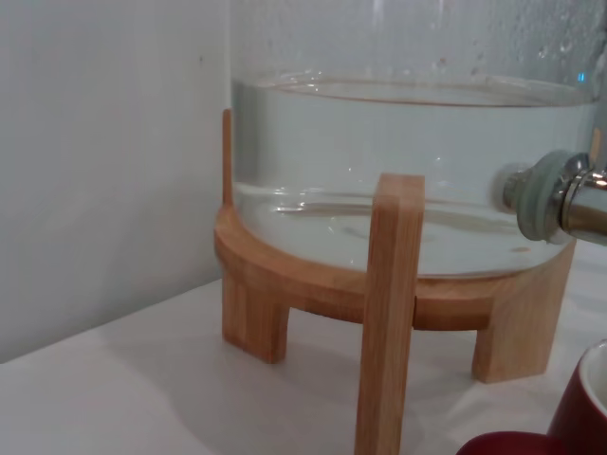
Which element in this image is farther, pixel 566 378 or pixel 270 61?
pixel 566 378

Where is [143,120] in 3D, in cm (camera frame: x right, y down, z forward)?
(-9.4, -6.7, 35.6)

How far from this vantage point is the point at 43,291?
1.117 ft

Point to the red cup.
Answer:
[580,416]

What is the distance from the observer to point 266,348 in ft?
1.094

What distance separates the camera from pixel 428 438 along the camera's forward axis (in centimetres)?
28.1

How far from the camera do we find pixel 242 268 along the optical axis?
22.1 centimetres

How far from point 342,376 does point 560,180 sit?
0.570 ft

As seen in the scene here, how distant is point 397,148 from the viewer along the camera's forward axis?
202 millimetres

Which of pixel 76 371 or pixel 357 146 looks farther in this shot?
pixel 76 371

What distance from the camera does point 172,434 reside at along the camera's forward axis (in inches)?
10.90

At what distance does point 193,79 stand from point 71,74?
0.275 ft

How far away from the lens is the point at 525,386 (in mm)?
323

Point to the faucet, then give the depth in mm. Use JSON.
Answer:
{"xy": [566, 196], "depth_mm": 195}

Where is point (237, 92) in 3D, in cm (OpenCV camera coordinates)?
(-2.4, -5.5, 22.9)

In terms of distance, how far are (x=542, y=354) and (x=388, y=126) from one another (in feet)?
0.656

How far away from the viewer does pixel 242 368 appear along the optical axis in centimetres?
32.9

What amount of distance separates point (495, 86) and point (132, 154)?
234 mm

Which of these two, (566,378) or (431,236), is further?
(566,378)
